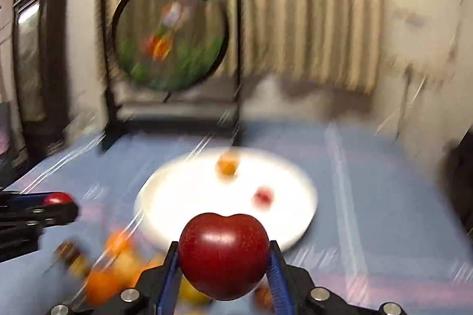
Q: If tape were laid horizontally from the left edge of the picture, which would it reach only using more tape, the tomato at x=59, y=198 or the dark red apple?
A. the tomato
B. the dark red apple
A: B
Q: Starting at the tomato at x=59, y=198 in the picture, which horizontal direction leads toward the dark red apple, right or left?
A. left
B. right
A: B
Q: If the items were numbered upward starting from the bottom of the picture, which of the tomato at x=59, y=198 or the dark red apple gets the smaller number?
A. the dark red apple
B. the tomato
A: A
Q: If someone denied that the dark red apple is nearer the camera than the tomato at x=59, y=198, would they be right or wrong?
A. wrong
B. right
A: A
